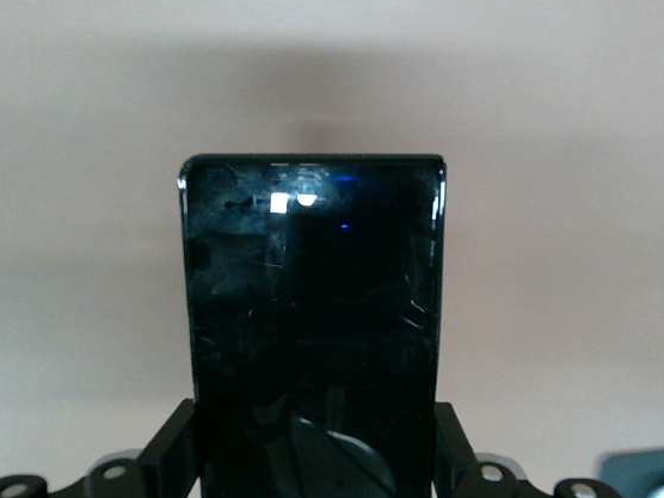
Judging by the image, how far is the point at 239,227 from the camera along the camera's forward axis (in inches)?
4.80

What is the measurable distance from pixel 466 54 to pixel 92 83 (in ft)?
0.64

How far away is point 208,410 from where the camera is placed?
134mm

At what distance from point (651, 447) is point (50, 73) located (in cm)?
51.3

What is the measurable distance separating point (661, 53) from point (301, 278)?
0.797ft

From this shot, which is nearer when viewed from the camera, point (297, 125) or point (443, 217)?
point (443, 217)

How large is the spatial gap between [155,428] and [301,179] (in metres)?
0.32

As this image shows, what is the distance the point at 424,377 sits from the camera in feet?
0.42

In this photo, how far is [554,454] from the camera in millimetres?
387

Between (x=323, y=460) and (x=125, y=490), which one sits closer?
(x=125, y=490)

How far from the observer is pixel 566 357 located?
0.34 meters

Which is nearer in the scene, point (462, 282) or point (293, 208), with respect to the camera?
point (293, 208)

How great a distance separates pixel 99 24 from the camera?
9.03 inches

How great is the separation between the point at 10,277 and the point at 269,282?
25.4 cm

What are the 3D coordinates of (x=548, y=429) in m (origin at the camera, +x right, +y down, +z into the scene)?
(0.177, 0.148, 0.373)

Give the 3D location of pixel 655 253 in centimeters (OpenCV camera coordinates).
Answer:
(21.3, 0.3, 29.6)

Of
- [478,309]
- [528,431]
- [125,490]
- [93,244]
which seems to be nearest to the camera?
[125,490]

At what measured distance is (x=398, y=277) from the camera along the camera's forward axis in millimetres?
123

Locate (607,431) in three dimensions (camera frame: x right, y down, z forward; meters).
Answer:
(0.228, 0.152, 0.376)

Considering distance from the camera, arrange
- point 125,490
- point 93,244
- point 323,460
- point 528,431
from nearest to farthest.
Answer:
point 125,490 < point 323,460 < point 93,244 < point 528,431

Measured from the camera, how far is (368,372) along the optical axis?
0.424 feet

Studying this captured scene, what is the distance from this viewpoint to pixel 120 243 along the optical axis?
0.940ft

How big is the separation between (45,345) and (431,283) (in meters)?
0.30
